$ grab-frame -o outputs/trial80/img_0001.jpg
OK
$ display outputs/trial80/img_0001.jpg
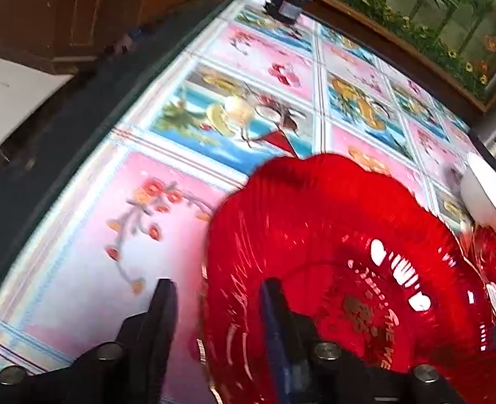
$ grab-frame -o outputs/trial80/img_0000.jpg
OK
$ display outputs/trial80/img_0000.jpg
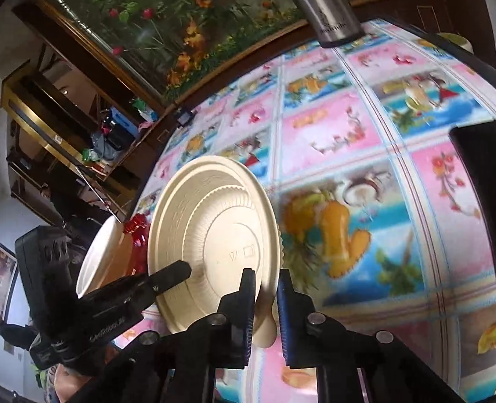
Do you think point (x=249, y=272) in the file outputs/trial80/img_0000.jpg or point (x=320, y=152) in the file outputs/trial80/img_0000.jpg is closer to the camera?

Point (x=249, y=272) in the file outputs/trial80/img_0000.jpg

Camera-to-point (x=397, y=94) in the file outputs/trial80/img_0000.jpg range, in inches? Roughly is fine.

Approx. 9 inches

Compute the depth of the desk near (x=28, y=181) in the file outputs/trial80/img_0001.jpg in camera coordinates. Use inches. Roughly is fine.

Approx. 6 inches

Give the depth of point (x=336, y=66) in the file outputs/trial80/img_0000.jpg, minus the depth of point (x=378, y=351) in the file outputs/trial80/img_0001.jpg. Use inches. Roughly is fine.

7 inches

